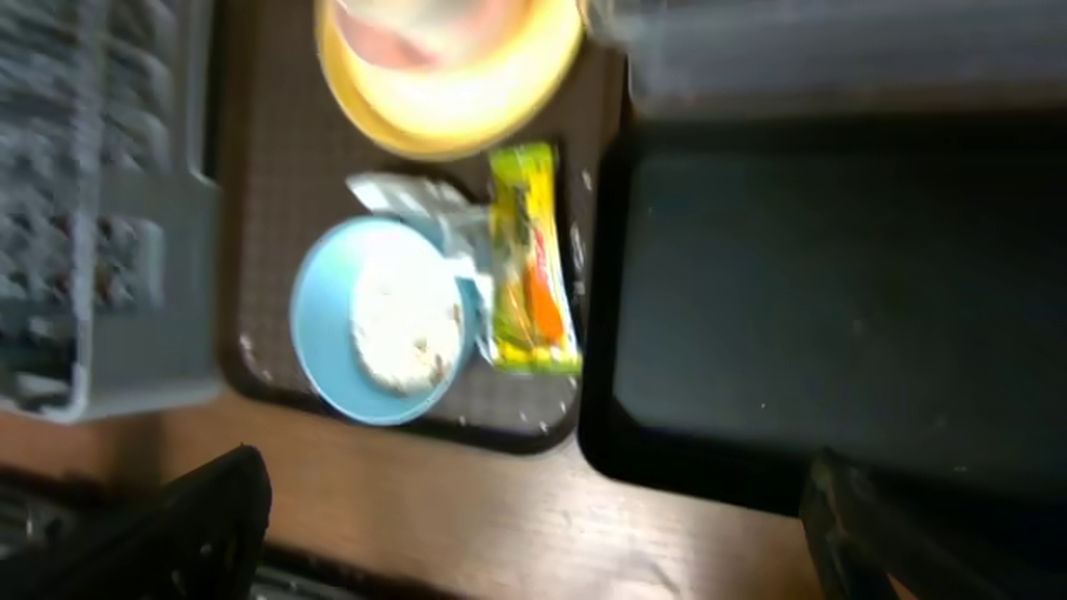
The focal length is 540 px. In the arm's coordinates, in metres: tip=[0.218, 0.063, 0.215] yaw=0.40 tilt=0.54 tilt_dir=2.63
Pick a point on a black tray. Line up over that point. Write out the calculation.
Black tray: pixel (827, 300)
Going straight down, the gripper lands at: (666, 356)
Offset right in the picture ≈ 0.082 m
Offset up in the picture ≈ 0.033 m
Picture right, in the arm's axes = (cos(yaw), sin(yaw)) = (cos(0.40), sin(0.40)) = (0.921, 0.389)
Picture up, in the arm's axes = (-sin(yaw), cos(yaw)) = (-0.389, 0.921)
Move = offset right · picture right + offset up · picture up = 0.082 · (0.921, 0.389) + 0.033 · (-0.389, 0.921) = (0.063, 0.062) m
New position = tip + move = (0.218, 0.063) + (0.063, 0.062) = (0.281, 0.125) m
Length of the move = √(0.063² + 0.062²) = 0.088 m
Lined up before moving (within 0.02 m)? 0.088 ≥ 0.02, so no
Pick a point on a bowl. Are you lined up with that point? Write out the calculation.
Bowl: pixel (369, 239)
Going straight down, the gripper lands at: (666, 356)
Offset right in the picture ≈ -0.187 m
Offset up in the picture ≈ 0.069 m
Picture right, in the arm's axes = (cos(yaw), sin(yaw)) = (cos(0.40), sin(0.40)) = (0.921, 0.389)
Picture up, in the arm's axes = (-sin(yaw), cos(yaw)) = (-0.389, 0.921)
Move = offset right · picture right + offset up · picture up = -0.187 · (0.921, 0.389) + 0.069 · (-0.389, 0.921) = (-0.199, -0.009) m
New position = tip + move = (0.218, 0.063) + (-0.199, -0.009) = (0.019, 0.054) m
Length of the move = √((-0.199)² + (-0.009)²) = 0.199 m
Lined up (within 0.02 m)? 0.199 ≥ 0.02, so no
